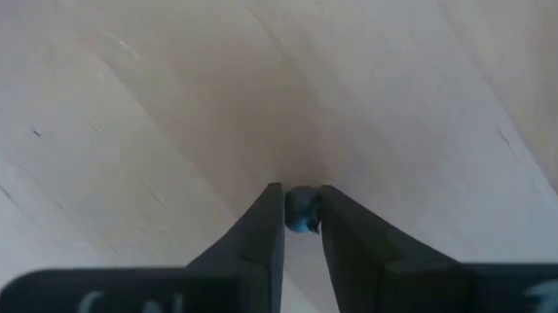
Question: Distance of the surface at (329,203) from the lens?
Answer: 9 centimeters

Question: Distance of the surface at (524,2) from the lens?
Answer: 9 centimeters

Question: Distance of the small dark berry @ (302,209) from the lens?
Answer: 10 centimeters

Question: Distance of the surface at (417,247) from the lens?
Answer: 7 centimeters

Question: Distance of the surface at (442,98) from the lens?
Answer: 9 centimeters

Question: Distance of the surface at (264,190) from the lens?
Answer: 10 centimeters

